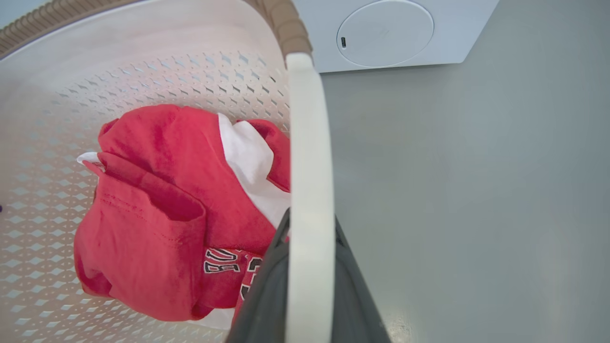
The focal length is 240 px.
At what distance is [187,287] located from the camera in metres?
0.167

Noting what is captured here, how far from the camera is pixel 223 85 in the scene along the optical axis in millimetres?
181

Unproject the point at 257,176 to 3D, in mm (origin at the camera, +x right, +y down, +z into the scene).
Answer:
(-35, -9, 167)

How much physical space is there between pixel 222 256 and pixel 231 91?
4.97 inches

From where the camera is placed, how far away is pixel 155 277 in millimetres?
167

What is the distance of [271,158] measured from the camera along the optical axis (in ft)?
0.588

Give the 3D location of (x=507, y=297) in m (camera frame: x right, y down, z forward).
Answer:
(0.167, 0.089, 0.187)

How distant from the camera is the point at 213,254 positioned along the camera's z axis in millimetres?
170

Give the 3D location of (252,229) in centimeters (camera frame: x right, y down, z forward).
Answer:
(-3.8, 2.8, 16.7)

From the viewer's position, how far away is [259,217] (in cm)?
16.5

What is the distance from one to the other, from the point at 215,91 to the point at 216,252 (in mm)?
126

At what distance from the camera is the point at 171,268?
165 millimetres

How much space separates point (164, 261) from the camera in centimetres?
16.5

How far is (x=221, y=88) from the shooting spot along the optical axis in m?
0.183
